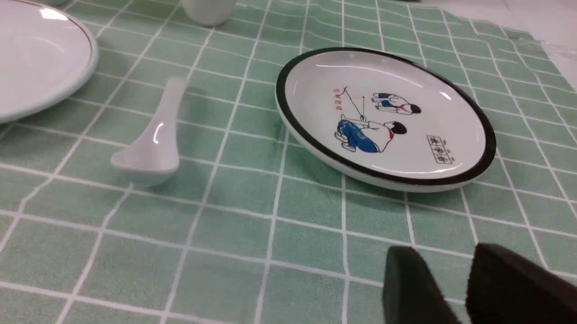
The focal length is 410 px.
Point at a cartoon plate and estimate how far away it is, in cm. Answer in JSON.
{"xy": [383, 117], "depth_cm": 37.8}
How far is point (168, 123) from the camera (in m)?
0.311
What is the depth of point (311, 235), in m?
0.270
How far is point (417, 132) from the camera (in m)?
0.370
